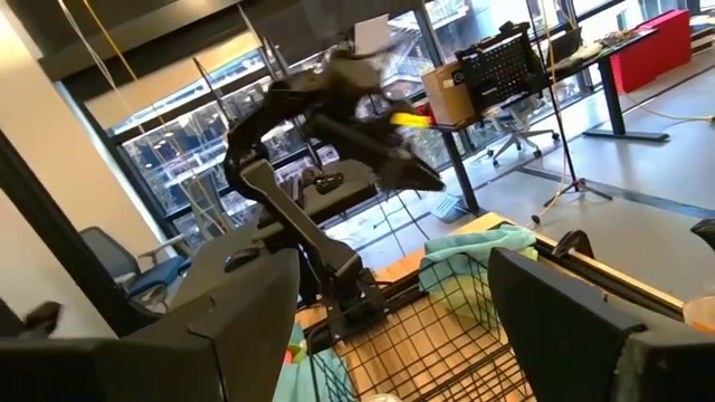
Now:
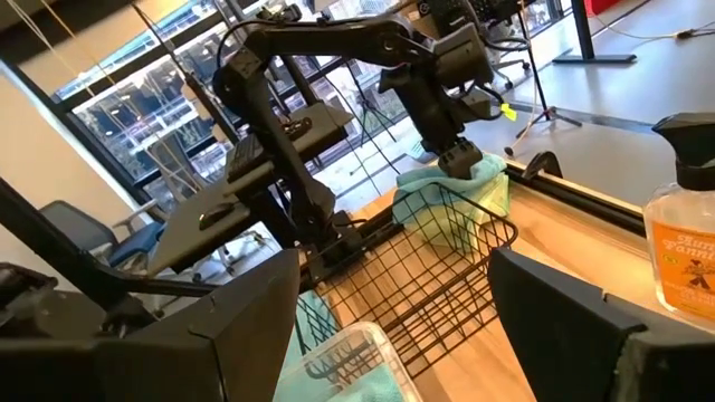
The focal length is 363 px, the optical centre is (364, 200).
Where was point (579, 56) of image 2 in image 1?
[609, 131]
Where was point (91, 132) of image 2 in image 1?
[133, 164]
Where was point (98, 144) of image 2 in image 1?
[138, 176]
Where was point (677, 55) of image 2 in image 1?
[711, 137]
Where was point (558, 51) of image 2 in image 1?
[588, 125]
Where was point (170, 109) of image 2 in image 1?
[207, 148]
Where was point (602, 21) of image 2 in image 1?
[633, 100]
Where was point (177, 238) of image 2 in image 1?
[200, 277]
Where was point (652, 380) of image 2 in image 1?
on the gripper
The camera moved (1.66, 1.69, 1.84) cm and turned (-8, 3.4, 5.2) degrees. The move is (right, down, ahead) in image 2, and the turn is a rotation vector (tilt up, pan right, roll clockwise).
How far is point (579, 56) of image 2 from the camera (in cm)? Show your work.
Match in image 1: (609, 131)
Lens distortion: small
With the camera's turn undone = (609, 131) rotated by (8, -3.4, -5.2) degrees = (578, 59)
Disparity in y = 59 - 56 = 3 px, too small to triangulate
Depth ≈ 308.0 cm
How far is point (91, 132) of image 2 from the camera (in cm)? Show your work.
Match in image 1: (133, 164)
Lens distortion: small
With the camera's turn undone = (133, 164) rotated by (8, -3.4, -5.2) degrees = (91, 133)
Disparity in y = 133 - 132 = 1 px, too small to triangulate
Depth ≈ 308.6 cm
